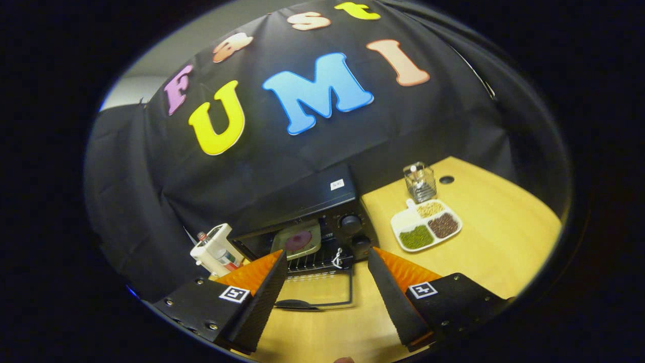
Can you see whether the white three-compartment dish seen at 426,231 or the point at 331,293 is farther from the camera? The white three-compartment dish seen at 426,231.
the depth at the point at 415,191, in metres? 0.392m.
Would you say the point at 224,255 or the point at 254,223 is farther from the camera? The point at 224,255.
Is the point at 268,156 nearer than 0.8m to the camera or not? Yes.
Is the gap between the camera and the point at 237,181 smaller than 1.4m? Yes.
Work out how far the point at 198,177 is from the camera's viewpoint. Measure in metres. 0.643m.
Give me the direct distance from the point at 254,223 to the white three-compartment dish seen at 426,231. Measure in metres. 0.400m.
